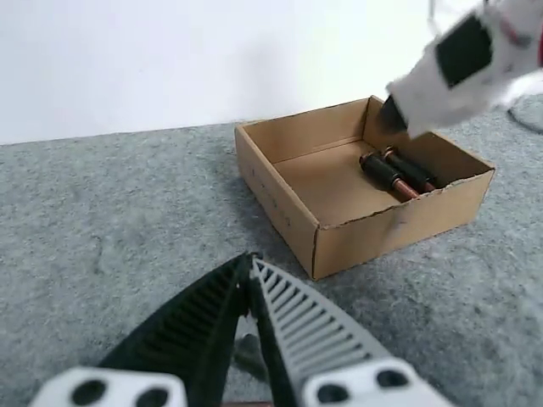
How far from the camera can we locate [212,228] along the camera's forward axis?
310mm

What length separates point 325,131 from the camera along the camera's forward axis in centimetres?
38.4

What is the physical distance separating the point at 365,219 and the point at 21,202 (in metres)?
0.305

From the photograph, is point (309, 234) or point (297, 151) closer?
point (309, 234)

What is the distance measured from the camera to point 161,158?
0.399m

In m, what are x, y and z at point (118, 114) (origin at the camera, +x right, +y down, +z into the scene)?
(-0.174, -0.101, 0.435)

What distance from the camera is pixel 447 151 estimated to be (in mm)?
309

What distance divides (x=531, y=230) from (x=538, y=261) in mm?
34

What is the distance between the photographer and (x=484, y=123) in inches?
17.06

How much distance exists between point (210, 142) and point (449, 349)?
0.998 ft

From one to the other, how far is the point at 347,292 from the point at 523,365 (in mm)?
104

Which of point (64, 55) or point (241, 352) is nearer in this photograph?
point (241, 352)

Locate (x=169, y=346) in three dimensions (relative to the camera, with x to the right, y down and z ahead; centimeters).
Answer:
(-2.4, 3.4, 9.0)

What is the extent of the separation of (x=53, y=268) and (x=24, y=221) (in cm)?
7.4

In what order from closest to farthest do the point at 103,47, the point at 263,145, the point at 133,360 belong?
1. the point at 133,360
2. the point at 263,145
3. the point at 103,47

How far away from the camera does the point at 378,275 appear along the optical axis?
266 mm

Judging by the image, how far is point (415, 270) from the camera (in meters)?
0.268

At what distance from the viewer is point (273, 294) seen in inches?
4.42

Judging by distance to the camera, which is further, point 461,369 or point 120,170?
point 120,170

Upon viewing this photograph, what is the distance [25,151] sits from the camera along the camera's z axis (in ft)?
1.384

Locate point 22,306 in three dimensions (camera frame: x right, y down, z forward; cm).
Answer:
(-16.6, 6.9, 25.5)

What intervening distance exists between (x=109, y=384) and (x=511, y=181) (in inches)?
14.56

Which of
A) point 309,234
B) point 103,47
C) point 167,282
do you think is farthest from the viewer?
point 103,47
